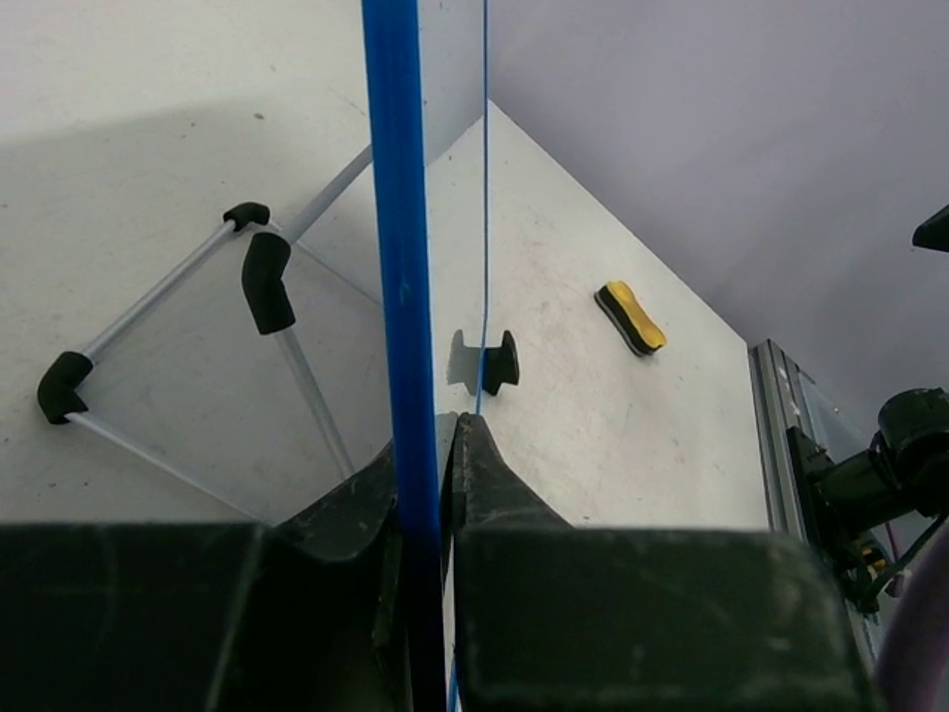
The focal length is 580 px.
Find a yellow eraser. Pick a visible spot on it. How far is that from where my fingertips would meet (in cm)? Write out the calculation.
Where the fingertips would meet: pixel (442, 427), depth: about 14.9 cm
Yellow eraser: pixel (630, 318), depth: about 50.6 cm
Ahead = object depth - fingertip depth = 50.6 - 14.9 = 35.7 cm
Right of the fingertips: about 15.1 cm
Down from the fingertips: about -5.5 cm
Straight-line distance = sqrt(ahead^2 + right^2 + down^2) = sqrt(35.7^2 + 15.1^2 + (-5.5)^2) = 39.2 cm
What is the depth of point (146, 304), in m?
0.23
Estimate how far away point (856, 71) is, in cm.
61.3
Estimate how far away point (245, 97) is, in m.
0.38
